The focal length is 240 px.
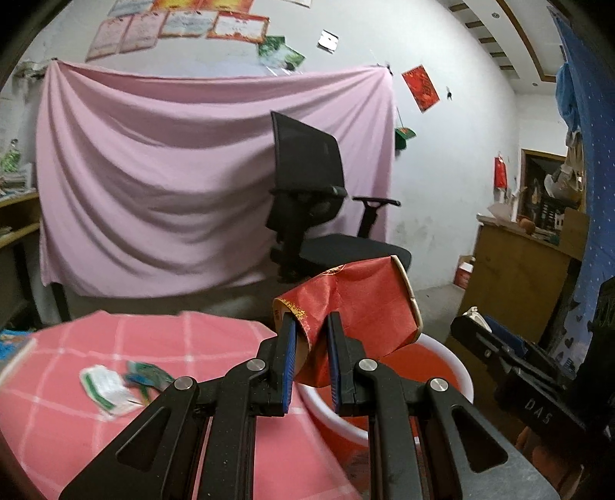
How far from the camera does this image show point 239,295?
1148 mm

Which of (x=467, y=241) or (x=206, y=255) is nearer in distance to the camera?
(x=206, y=255)

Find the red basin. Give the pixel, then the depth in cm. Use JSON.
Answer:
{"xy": [458, 370], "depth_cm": 30.3}

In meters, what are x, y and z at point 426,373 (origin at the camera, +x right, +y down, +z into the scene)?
(0.219, 0.212, 0.363)

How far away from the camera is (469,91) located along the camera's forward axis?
4.810 ft

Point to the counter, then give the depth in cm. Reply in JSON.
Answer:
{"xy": [154, 345], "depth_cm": 24.8}

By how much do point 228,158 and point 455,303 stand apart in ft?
6.32

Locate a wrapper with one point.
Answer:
(105, 388)

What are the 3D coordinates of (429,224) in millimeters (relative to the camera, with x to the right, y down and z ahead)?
(916, -269, 1620)

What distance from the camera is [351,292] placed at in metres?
0.13

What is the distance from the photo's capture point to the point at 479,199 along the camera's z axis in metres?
1.91

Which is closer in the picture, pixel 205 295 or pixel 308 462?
pixel 308 462

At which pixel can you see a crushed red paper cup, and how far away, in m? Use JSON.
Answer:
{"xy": [358, 307], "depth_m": 0.127}

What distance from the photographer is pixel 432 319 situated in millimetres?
1419

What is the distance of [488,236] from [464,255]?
5.512ft

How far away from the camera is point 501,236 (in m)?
0.63

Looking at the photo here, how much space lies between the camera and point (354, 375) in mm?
73

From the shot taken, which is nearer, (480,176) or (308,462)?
(308,462)

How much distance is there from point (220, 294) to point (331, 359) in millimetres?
1108

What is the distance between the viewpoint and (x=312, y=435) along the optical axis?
0.605ft

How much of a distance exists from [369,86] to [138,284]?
1.53m
